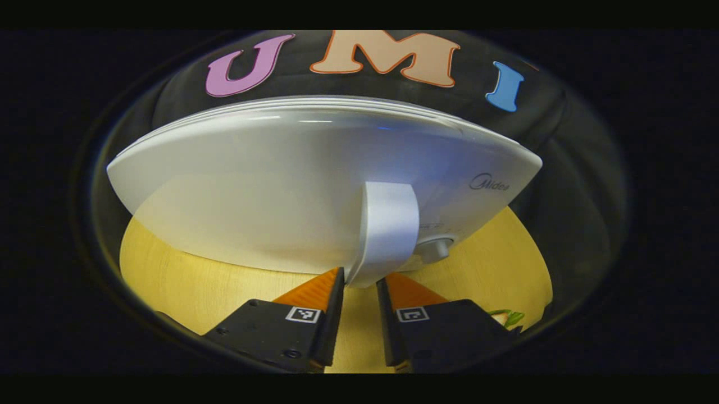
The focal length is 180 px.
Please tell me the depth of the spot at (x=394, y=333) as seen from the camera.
6 centimeters
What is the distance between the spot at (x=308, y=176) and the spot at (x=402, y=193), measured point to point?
5 centimeters
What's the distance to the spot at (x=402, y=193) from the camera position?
8 centimeters
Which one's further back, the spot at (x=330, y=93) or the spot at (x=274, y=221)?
the spot at (x=330, y=93)
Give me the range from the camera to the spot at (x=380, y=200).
8 centimeters
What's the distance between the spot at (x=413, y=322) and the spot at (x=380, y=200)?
7 centimeters
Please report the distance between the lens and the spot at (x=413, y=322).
6 centimeters
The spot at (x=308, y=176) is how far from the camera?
8 centimeters
